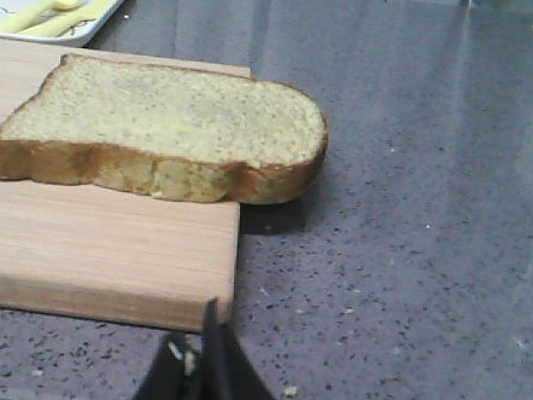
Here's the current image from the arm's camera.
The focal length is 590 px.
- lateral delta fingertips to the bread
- 2.2 centimeters to the left.
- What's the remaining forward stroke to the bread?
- 16.7 centimeters.
